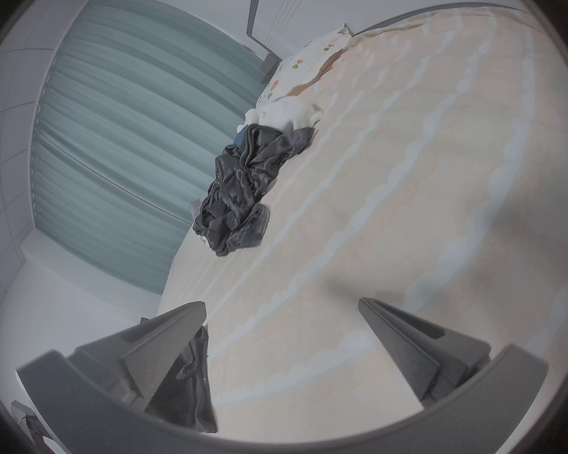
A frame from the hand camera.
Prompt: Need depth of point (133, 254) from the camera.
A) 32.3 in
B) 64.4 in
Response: B

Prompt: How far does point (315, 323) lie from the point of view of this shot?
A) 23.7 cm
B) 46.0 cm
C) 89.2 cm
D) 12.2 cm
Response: D

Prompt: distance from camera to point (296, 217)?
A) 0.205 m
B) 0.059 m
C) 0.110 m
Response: A

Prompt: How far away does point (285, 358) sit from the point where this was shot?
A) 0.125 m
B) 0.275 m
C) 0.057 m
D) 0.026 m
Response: A

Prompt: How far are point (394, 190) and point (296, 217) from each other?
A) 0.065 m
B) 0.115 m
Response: B

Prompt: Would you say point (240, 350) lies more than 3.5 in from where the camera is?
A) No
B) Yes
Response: B

